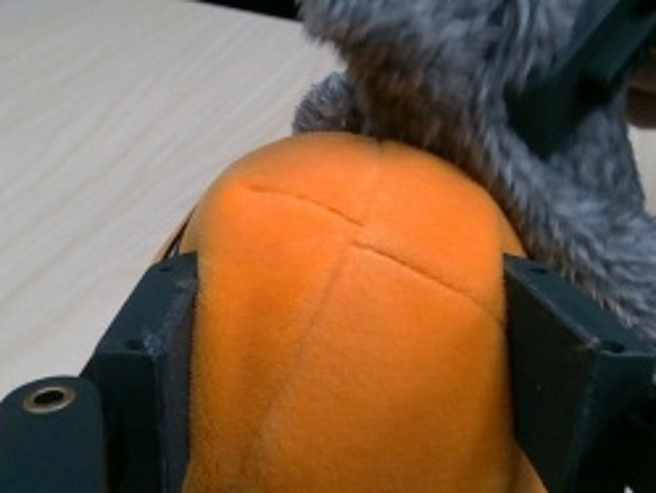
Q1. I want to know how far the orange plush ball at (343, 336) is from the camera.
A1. 8.0cm

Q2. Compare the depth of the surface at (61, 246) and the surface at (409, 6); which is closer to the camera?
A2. the surface at (409, 6)

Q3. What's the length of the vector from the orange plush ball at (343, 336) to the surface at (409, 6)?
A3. 5.9cm

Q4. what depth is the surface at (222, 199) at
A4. 9.3cm

